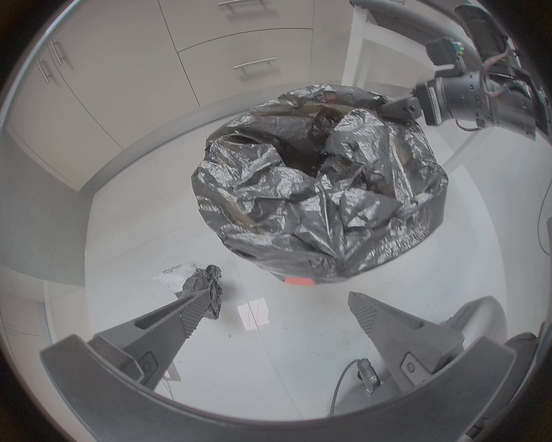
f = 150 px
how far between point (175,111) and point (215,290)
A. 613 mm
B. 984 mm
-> A. 613 mm
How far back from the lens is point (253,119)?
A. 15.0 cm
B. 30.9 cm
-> A. 15.0 cm
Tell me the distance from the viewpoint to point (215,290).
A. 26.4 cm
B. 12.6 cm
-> A. 26.4 cm
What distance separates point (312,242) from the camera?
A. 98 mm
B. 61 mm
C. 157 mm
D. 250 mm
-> A. 98 mm
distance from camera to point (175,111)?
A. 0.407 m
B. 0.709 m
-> A. 0.407 m
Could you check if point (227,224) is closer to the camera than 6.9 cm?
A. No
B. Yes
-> A. No
